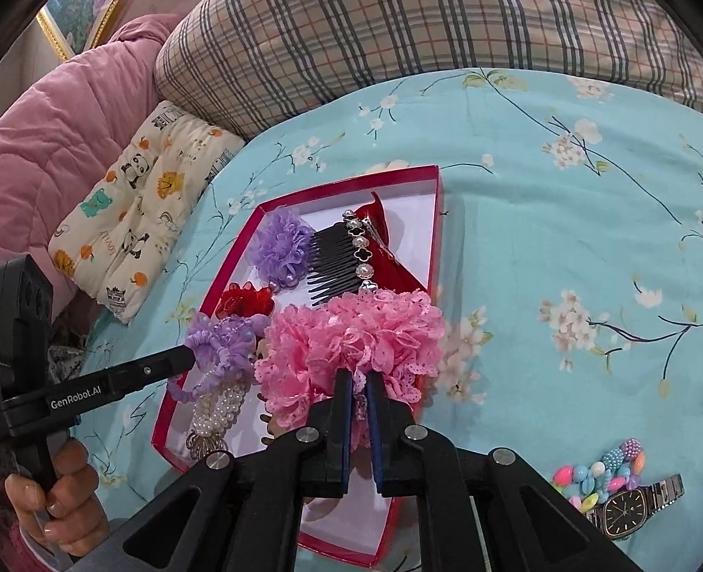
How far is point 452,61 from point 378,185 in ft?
0.80

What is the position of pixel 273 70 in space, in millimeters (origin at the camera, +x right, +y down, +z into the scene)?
(-130, -365, 376)

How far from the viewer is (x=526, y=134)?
223mm

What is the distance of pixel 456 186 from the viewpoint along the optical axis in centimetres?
24.3

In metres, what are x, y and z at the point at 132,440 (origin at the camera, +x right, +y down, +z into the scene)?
(-0.256, 0.175, 0.228)

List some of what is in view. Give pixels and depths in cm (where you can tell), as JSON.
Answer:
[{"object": "cartoon-print cushion", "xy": [144, 205], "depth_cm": 44.4}, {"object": "red flower clip", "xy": [242, 300], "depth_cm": 23.7}, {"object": "pink quilt", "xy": [54, 120]}, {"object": "lilac scrunchie", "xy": [224, 342], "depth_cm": 19.9}, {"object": "plaid bolster", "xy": [393, 40]}, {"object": "wristwatch", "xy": [628, 507]}]

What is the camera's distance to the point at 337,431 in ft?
0.26

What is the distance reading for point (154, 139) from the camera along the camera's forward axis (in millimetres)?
442

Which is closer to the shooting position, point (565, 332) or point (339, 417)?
point (339, 417)

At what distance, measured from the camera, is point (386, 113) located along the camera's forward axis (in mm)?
320

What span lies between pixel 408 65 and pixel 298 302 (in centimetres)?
36.3

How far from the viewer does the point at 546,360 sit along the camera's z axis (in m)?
0.14

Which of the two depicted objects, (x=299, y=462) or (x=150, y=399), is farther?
(x=150, y=399)

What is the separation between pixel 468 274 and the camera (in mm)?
189

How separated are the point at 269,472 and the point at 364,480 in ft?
0.34

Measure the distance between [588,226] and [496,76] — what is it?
0.745 feet

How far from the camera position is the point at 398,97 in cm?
31.9
